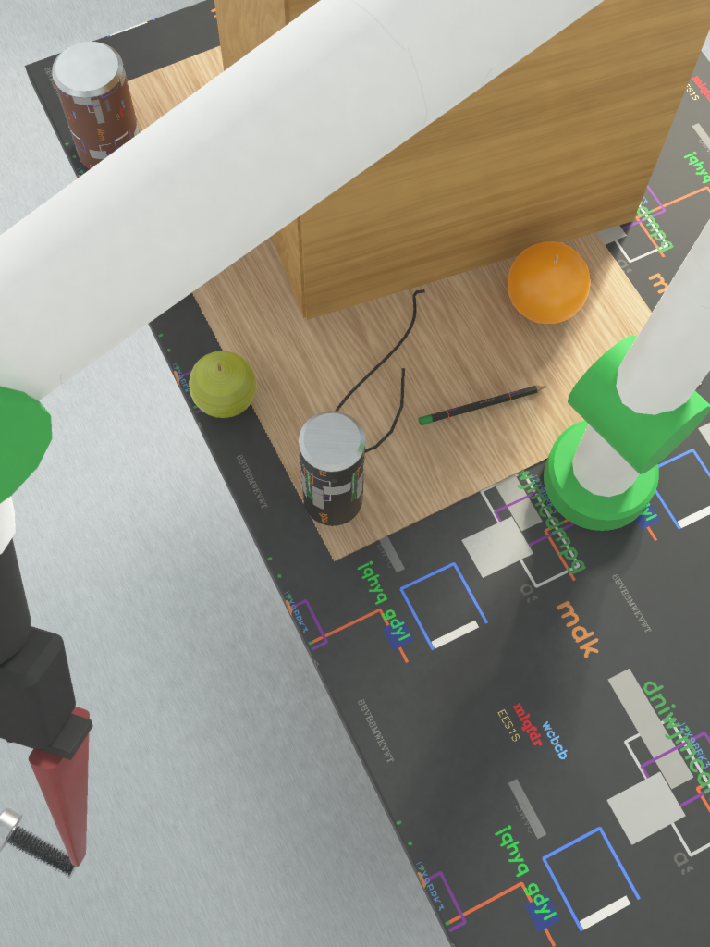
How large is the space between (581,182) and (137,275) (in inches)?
28.97

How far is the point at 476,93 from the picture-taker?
0.887 metres

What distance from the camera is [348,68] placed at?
388 mm

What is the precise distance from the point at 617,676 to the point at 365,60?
704 mm

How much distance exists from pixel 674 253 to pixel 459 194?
10.47 inches

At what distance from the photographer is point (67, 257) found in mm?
401

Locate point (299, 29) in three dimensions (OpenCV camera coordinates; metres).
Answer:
(-0.019, -0.152, 0.396)

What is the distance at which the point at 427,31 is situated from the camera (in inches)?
15.17

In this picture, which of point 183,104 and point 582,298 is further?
point 582,298

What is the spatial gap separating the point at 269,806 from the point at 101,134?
102.8 cm

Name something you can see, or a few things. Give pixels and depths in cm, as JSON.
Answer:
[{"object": "bolt", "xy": [30, 842], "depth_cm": 63.7}, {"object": "pencil", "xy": [479, 404], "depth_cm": 106.7}]

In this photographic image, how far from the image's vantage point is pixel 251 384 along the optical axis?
1.035 m

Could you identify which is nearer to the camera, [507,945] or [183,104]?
[183,104]

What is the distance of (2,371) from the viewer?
16.26 inches

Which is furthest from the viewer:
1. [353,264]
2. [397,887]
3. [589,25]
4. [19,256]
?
[397,887]

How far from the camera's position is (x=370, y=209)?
0.977 metres

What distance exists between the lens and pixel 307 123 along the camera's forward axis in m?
0.392

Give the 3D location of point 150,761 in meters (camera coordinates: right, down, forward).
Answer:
(-0.309, 0.434, 1.739)
